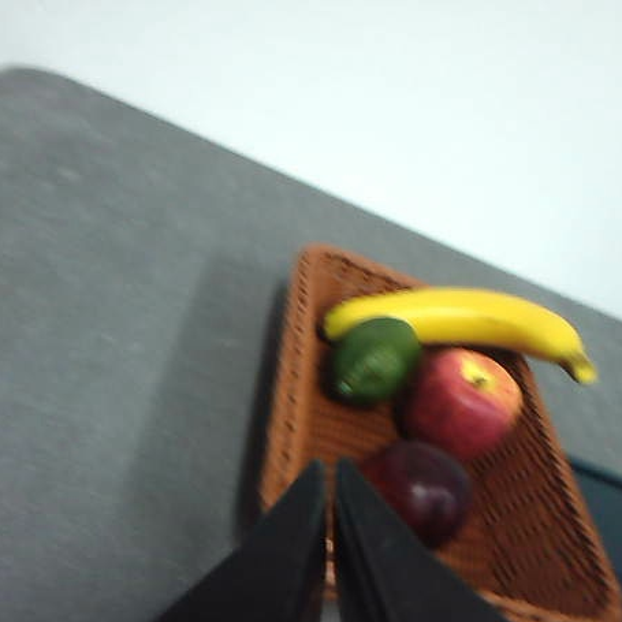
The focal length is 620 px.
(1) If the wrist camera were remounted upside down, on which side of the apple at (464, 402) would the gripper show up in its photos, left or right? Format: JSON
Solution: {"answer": "right"}
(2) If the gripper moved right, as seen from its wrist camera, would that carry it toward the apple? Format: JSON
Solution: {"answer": "yes"}
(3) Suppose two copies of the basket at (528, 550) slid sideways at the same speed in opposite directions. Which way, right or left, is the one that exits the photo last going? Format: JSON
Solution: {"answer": "left"}
